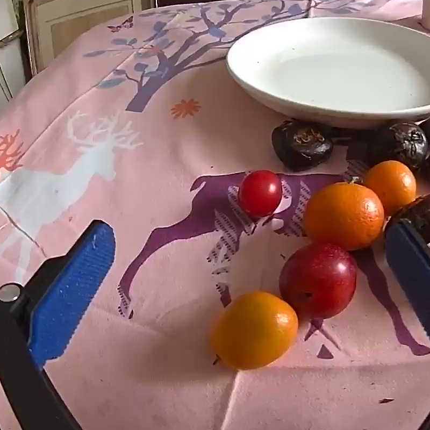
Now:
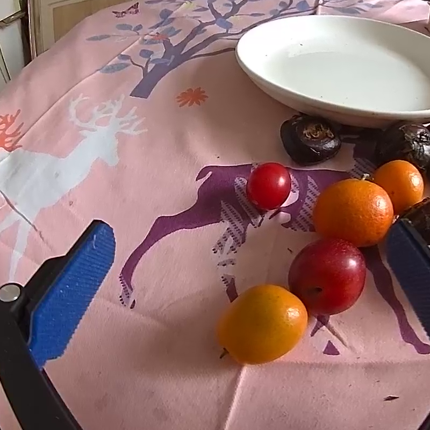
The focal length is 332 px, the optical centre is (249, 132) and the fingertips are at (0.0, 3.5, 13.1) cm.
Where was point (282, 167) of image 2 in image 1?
[273, 174]
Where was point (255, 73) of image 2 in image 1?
[245, 82]
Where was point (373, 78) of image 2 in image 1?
[365, 78]
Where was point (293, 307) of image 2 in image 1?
[282, 313]
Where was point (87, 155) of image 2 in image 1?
[85, 170]
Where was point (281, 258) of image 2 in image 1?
[274, 264]
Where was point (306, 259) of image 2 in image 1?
[295, 264]
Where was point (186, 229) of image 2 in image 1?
[181, 239]
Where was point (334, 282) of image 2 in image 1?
[323, 287]
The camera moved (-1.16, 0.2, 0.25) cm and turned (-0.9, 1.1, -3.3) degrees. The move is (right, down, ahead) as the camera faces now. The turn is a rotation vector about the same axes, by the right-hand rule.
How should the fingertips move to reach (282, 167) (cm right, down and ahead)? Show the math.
In image 1: (273, 174)
Lens distortion: small
Corrected for the turn = (273, 174) rotated by (0.9, -1.1, 3.3) degrees = (264, 170)
Disparity in x = 264 - 282 = -18 px
Pixels from centre = 264 - 249 = 15 px
Depth = (focal length * move right - pixels from centre * move ahead) / disparity = (332 * (-1.16) - 15 * 0.25) / (-18) = (-385.12 - 3.75) / (-18) = -388.87 / (-18) = 21.6 cm
Right of the camera = (x - centre x) * depth / focal length = (282 - 249) * 21.6 / 332 = 2.1 cm
Down from the camera = (y - centre y) * depth / focal length = (167 - 132) * 21.6 / 332 = 2.3 cm
Offset = (right, down, depth) - fingertips = (2.1, 2.3, 21.6) - (0.0, 3.5, 13.1) = (2.1, -1.2, 8.5) cm
Between the fingers? no
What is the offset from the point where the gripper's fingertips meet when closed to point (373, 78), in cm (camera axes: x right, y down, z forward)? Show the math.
In image 1: (365, 78)
Lens distortion: too large to triangulate
Depth by eye ~ 34.0 cm
Right of the camera ~ 13.6 cm
Down from the camera ~ -5.9 cm
Offset = (right, down, depth) - fingertips = (13.6, -5.9, 34.0) - (0.0, 3.5, 13.1) = (13.6, -9.4, 20.9) cm
Between the fingers? no
